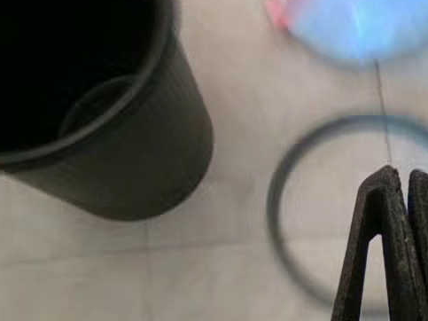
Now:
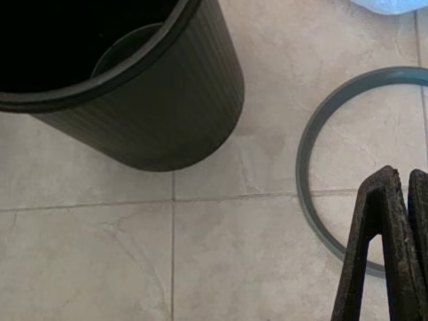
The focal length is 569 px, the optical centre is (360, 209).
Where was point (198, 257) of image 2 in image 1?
[172, 306]
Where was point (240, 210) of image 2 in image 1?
[213, 257]
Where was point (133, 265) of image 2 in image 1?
[107, 316]
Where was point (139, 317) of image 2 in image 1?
out of view
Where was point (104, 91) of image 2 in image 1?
[77, 152]
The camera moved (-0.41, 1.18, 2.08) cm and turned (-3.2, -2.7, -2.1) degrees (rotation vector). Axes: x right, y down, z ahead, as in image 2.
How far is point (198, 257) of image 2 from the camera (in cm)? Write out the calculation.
Same point in image 1: (172, 306)
Lens distortion: small
With the camera's turn undone = (172, 306) rotated by (3.2, 2.7, 2.1) degrees = (200, 266)
Disparity in y = 266 - 257 = 9 px, too small to triangulate
Depth by eye ≈ 66.1 cm
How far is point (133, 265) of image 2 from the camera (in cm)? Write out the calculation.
Same point in image 1: (107, 316)
Lens distortion: small
With the camera's turn undone = (107, 316) rotated by (3.2, 2.7, 2.1) degrees = (137, 273)
Disparity in y = 273 - 265 = 8 px, too small to triangulate
Depth by eye ≈ 66.1 cm
